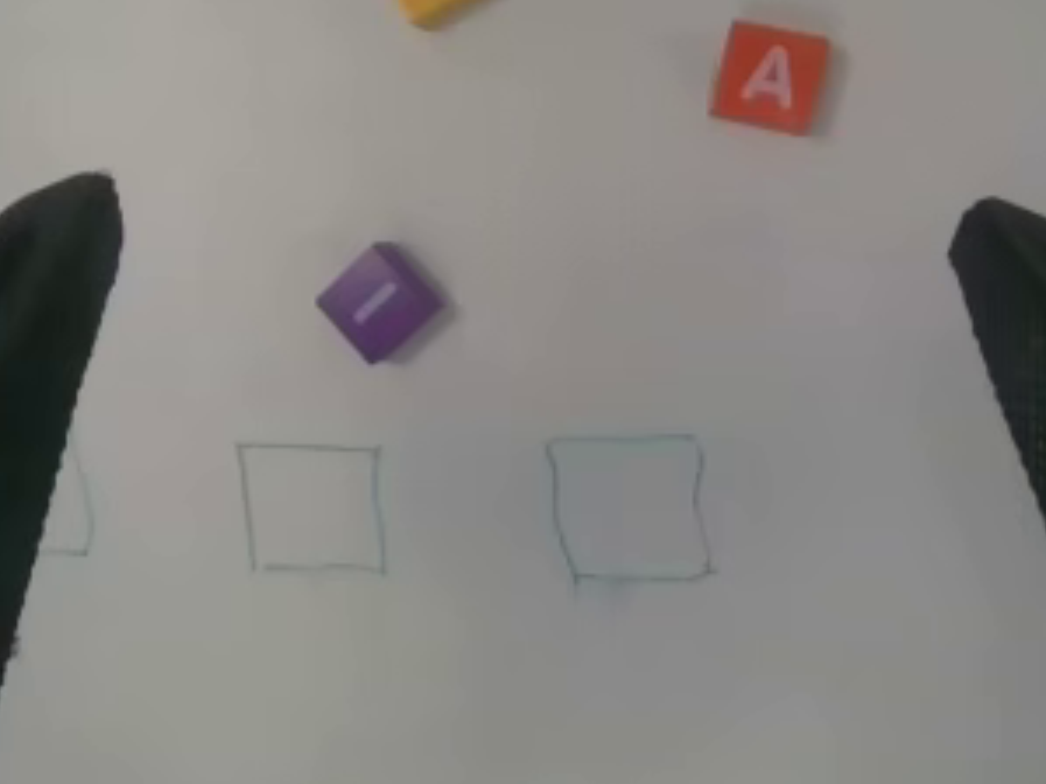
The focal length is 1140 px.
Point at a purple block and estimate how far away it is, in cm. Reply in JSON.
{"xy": [379, 302], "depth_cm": 37.6}
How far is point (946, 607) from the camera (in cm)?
35.6
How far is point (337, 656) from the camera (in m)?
0.401
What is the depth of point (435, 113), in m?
0.386
